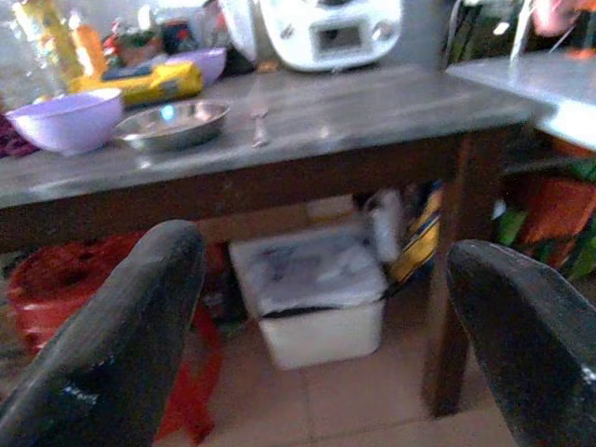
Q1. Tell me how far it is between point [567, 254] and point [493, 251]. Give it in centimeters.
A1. ~119 cm.

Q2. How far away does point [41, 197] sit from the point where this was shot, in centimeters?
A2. ~44 cm.

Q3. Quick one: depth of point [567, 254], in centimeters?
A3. ~105 cm.

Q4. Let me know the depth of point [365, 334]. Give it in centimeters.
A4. ~99 cm.

